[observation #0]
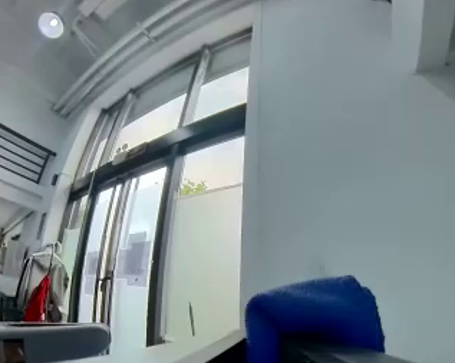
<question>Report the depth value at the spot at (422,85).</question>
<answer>approx. 93 centimetres</answer>
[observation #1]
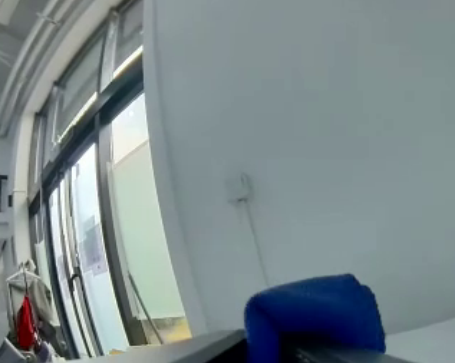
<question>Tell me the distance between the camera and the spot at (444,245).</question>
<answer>approx. 39 centimetres</answer>
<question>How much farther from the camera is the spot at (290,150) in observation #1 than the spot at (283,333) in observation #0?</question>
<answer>59 centimetres</answer>
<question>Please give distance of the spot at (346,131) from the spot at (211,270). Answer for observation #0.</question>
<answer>approx. 125 centimetres</answer>
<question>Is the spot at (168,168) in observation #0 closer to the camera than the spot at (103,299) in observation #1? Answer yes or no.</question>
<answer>no</answer>
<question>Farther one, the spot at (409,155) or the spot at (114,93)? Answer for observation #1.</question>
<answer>the spot at (114,93)</answer>
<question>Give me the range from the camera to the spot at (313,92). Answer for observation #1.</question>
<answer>approx. 66 centimetres</answer>
